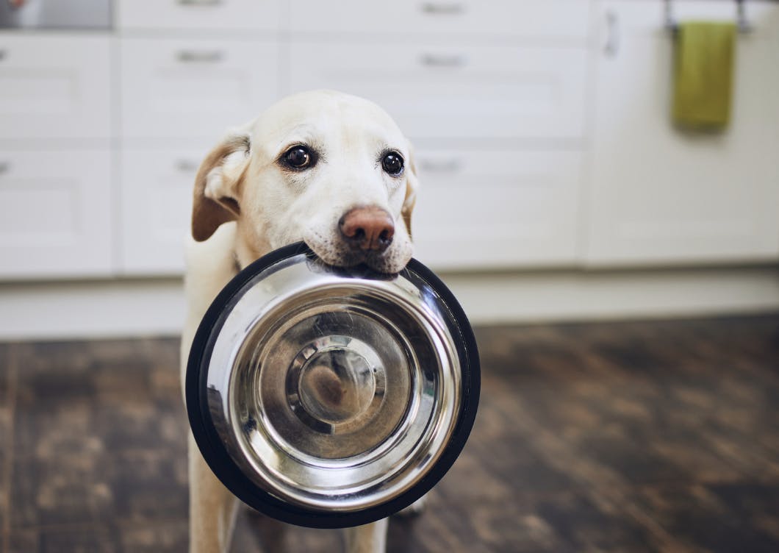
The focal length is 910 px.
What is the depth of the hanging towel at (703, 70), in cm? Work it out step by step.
Opposite edges: (705, 21), (701, 132)
Physical span ~ 33.2 cm
Apparent span = sqrt((705 - 701)**2 + (132 - 21)**2) = 111 px
Depth = focal length * physical span / apparent span = 910 * 33.2 / 111 = 272.2 cm
